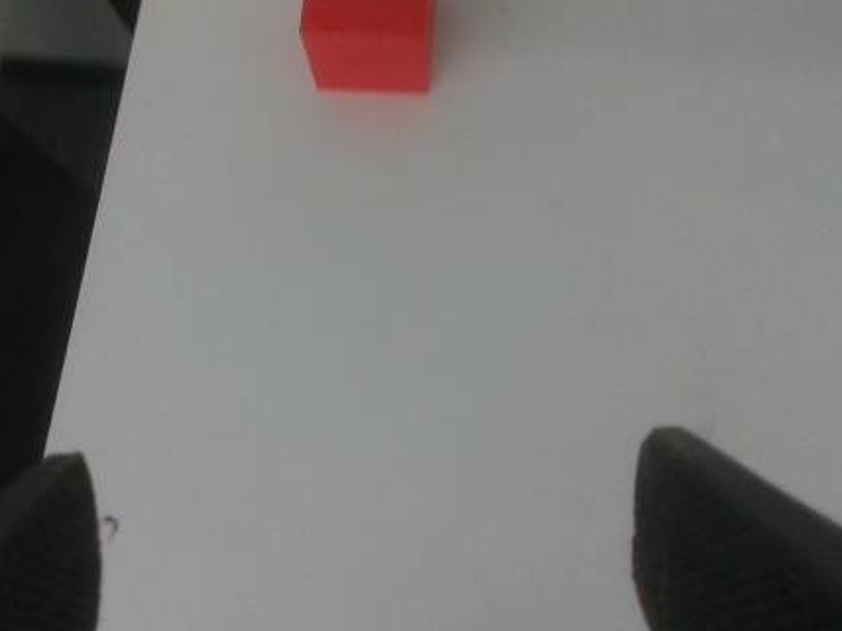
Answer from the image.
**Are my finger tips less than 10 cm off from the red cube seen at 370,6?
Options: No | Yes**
No

